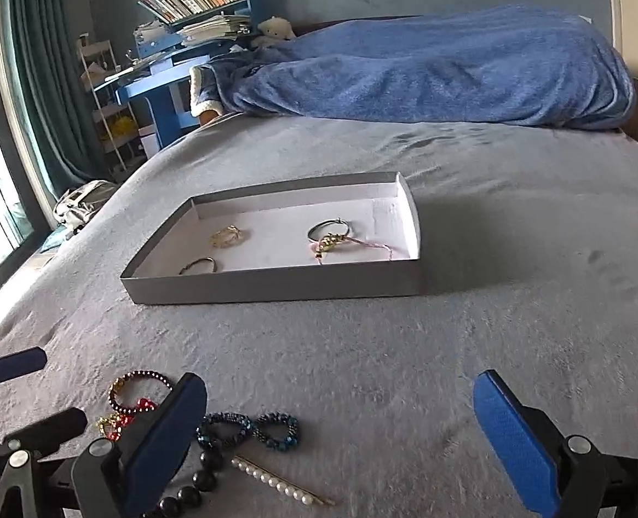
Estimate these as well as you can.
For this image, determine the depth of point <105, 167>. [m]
1.80 m

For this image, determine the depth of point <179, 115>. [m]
1.82 m

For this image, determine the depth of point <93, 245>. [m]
0.45 m

